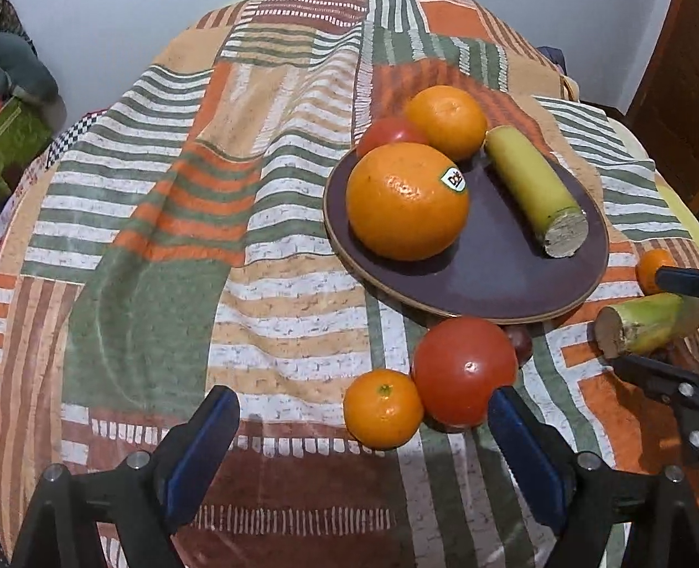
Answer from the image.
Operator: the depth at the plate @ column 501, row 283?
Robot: 0.179 m
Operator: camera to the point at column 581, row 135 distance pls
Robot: 0.282 m
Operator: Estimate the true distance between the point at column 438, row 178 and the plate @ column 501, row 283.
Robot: 0.070 m
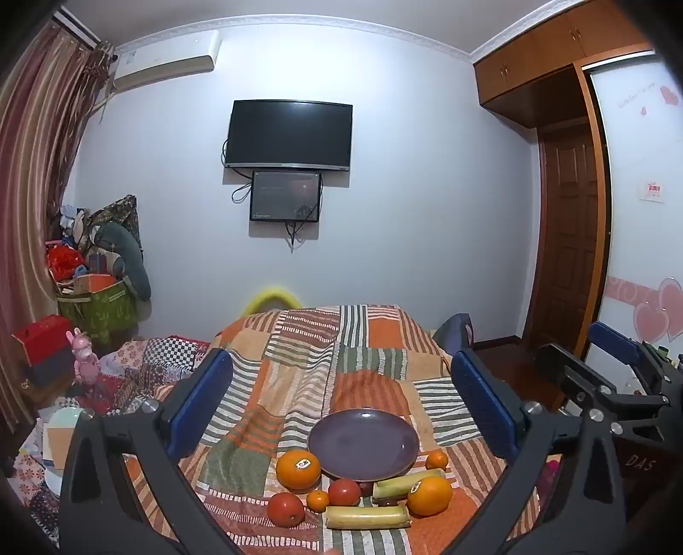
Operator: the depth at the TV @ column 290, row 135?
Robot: 1.311 m
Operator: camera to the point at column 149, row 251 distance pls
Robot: 1.327 m
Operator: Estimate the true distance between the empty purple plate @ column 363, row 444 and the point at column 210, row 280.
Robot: 1.375 m
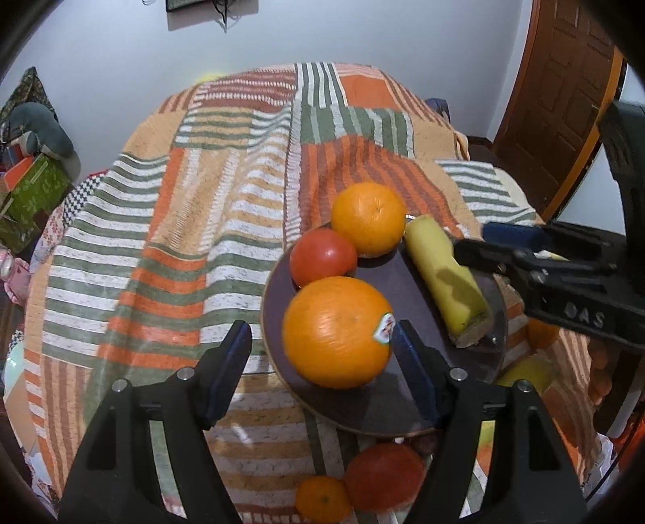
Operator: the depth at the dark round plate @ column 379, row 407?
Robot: 0.133 m
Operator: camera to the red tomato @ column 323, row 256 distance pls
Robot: 0.166 m
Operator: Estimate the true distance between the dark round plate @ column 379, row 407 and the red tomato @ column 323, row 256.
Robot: 0.107 m
